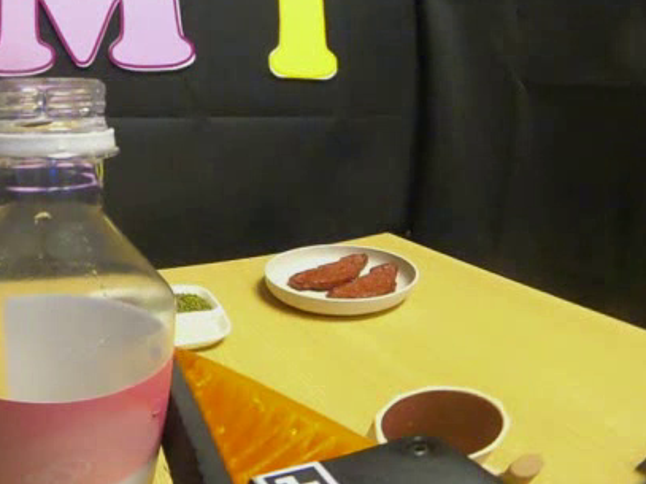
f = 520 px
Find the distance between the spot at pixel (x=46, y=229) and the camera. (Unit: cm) About 9.8 cm
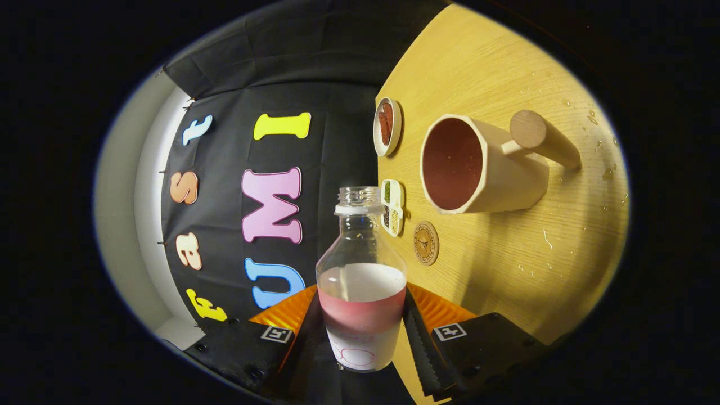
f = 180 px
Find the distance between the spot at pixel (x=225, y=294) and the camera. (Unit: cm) About 63.2 cm
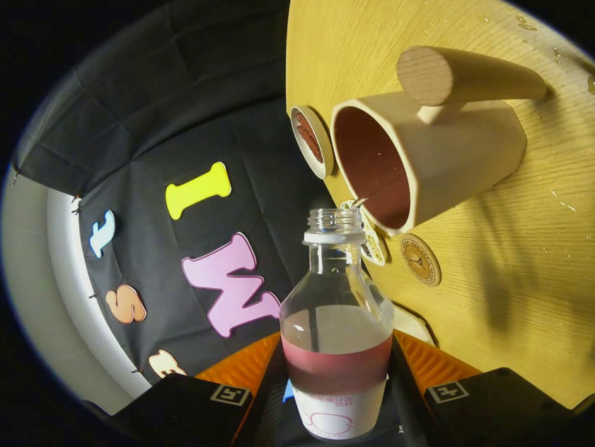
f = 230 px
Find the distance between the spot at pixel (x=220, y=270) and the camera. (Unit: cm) About 74.0 cm
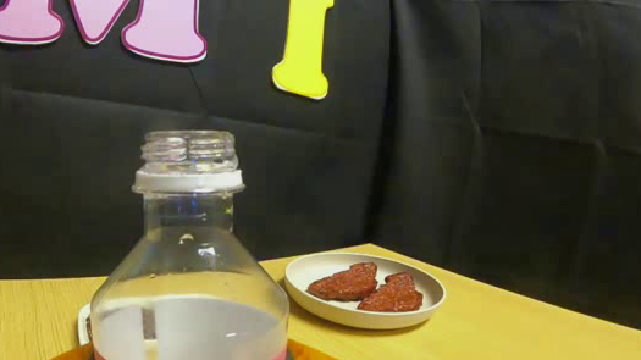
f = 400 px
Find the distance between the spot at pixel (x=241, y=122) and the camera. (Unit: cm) About 63.4 cm
